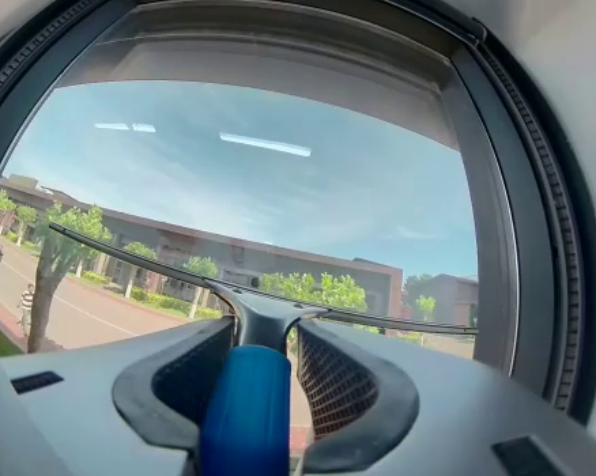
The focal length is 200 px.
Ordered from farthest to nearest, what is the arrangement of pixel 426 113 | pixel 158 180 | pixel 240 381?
pixel 426 113, pixel 158 180, pixel 240 381

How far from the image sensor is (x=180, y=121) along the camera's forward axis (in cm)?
31.2

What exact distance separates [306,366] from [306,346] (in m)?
0.012

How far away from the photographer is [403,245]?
1.106ft

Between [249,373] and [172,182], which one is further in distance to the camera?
[172,182]

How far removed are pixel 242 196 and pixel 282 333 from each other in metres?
0.254

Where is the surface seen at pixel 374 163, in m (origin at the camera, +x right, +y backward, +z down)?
(0.140, -0.348, -0.130)

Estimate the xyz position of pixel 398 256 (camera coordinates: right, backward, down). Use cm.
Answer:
(16.6, -33.3, 3.2)

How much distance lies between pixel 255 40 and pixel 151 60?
258 mm

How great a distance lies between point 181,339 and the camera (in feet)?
0.220

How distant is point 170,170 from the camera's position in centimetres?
29.6

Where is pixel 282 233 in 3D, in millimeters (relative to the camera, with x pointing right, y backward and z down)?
(-23, -312, -7)

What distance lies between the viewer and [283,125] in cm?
33.8

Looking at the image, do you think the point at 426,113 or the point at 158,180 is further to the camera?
the point at 426,113

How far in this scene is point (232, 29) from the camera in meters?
0.326

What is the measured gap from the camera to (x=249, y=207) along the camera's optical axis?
1.020ft

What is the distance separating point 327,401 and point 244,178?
30.8 centimetres

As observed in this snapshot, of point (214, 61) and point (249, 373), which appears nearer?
point (249, 373)

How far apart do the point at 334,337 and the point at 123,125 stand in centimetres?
49.0

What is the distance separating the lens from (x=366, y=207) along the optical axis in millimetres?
337

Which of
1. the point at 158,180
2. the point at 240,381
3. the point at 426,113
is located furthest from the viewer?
the point at 426,113

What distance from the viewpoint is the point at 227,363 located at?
82 mm

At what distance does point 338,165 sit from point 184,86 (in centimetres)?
35.6
